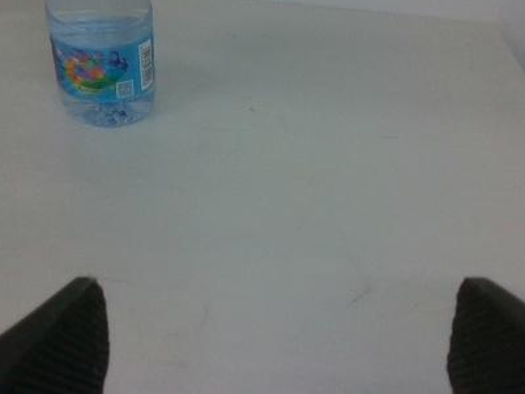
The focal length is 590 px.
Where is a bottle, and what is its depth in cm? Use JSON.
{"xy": [99, 11], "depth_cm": 35.8}
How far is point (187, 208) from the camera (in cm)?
34.5
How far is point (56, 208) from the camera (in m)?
0.34
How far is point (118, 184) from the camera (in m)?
0.36
